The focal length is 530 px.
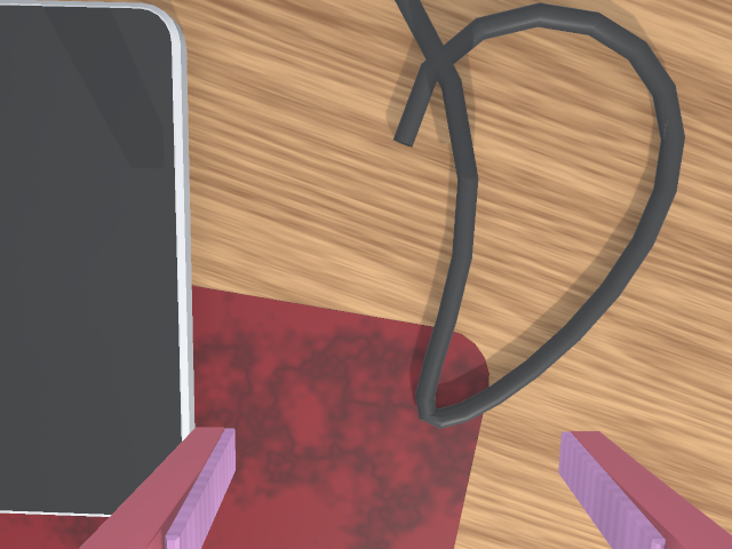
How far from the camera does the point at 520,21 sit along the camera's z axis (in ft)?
0.49

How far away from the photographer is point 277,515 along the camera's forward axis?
18.0 centimetres

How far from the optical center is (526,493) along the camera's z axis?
0.582 ft

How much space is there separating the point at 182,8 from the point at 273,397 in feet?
0.40

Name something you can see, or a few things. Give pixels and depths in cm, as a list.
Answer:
- phone (92, 253): 15.9 cm

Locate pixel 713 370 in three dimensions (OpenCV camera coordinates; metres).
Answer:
(0.111, 0.030, 0.170)

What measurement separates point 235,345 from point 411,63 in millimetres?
103

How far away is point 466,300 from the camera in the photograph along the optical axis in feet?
0.55

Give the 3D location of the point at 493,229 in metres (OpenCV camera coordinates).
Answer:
(0.039, -0.014, 0.164)

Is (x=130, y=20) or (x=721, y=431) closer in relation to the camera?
(x=130, y=20)

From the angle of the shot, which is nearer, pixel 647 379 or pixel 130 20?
pixel 130 20

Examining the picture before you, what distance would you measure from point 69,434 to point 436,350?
0.12 meters

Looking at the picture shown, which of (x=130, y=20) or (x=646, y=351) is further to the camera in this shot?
(x=646, y=351)

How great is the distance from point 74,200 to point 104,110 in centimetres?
2.8

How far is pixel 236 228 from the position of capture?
16.5 cm

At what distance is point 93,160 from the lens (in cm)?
15.5

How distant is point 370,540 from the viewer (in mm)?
181

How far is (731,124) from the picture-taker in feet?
0.52
